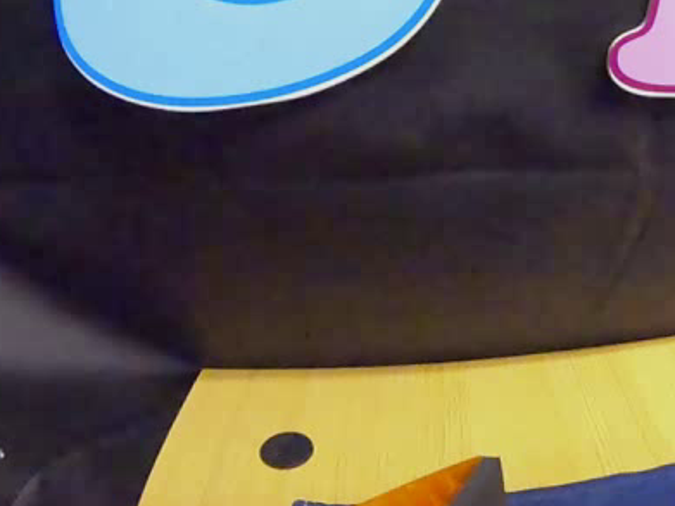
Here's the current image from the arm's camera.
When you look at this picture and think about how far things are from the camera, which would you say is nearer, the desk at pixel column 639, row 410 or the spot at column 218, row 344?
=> desk at pixel column 639, row 410
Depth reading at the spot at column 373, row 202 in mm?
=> 420
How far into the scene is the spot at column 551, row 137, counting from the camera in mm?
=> 367
